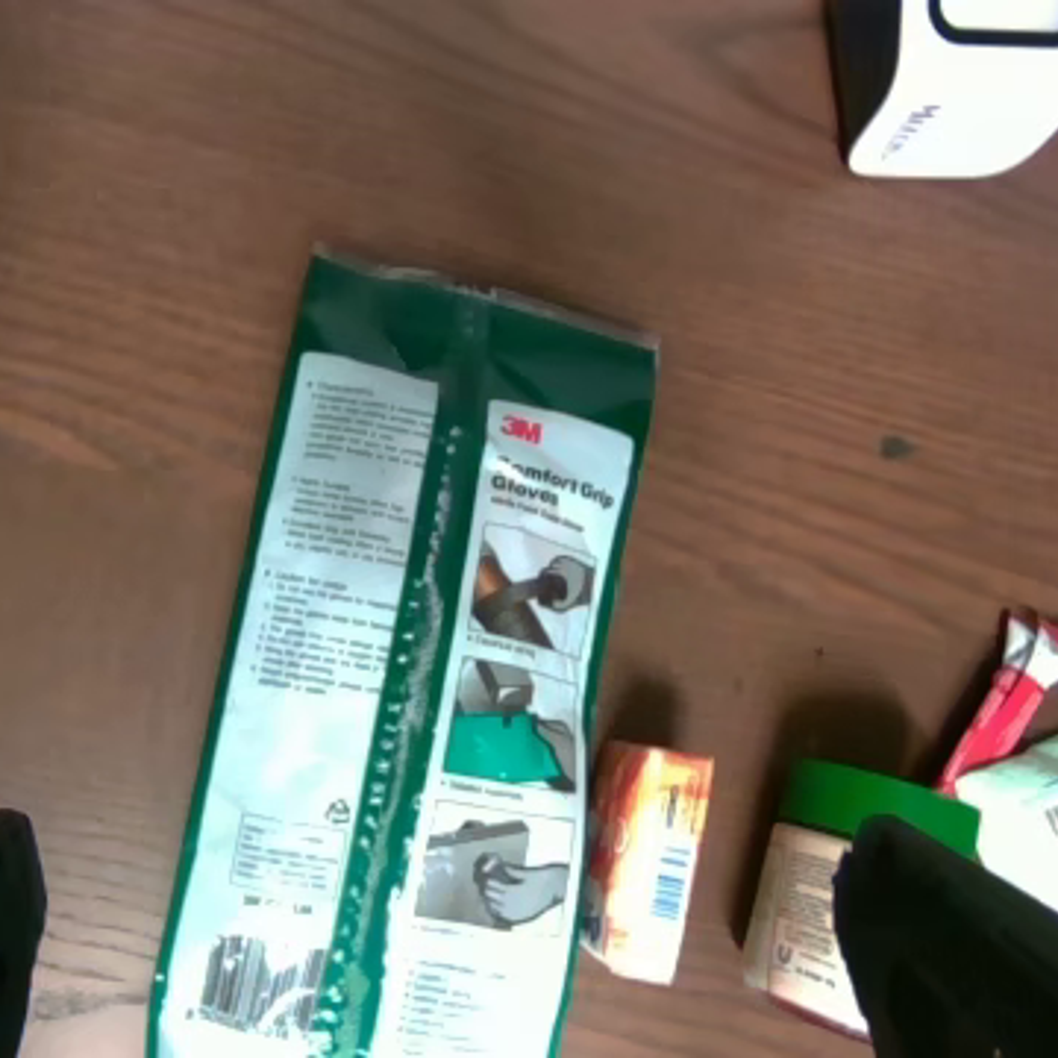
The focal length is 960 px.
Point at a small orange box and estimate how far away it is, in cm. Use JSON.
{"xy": [650, 780], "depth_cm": 32.3}
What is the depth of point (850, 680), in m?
0.392
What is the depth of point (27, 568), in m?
0.356
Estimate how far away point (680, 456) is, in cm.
39.8
